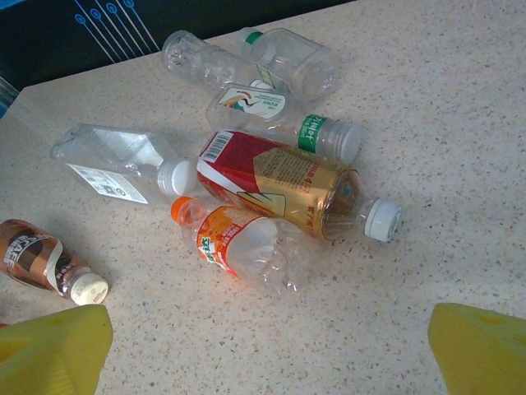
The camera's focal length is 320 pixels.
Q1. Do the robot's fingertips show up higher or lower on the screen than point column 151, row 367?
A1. Higher

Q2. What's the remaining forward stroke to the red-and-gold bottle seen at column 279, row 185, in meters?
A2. 0.169 m

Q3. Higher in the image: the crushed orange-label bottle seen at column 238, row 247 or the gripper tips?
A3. The crushed orange-label bottle seen at column 238, row 247

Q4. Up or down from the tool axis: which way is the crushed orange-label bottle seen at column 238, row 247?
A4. Down

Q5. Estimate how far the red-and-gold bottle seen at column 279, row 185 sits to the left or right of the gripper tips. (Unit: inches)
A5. 0.4 in right

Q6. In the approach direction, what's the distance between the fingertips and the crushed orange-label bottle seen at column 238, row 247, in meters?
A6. 0.134 m

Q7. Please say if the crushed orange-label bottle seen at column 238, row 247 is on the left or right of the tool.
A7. Left

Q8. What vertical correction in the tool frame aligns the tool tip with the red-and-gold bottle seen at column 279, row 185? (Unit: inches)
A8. 1.2 in down

